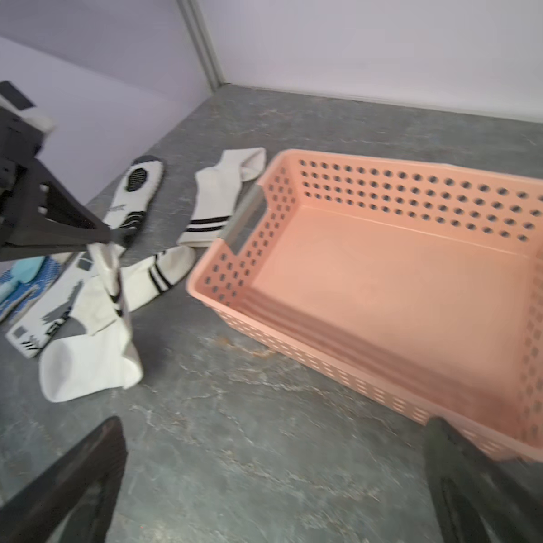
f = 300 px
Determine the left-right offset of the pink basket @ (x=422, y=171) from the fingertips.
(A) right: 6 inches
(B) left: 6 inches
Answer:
(A) right: 6 inches
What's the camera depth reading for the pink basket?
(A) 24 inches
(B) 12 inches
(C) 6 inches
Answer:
(B) 12 inches
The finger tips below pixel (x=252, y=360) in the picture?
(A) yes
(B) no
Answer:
(A) yes
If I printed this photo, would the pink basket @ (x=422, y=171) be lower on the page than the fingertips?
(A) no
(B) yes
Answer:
(A) no
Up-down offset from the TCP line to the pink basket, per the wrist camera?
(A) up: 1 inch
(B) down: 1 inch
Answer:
(A) up: 1 inch
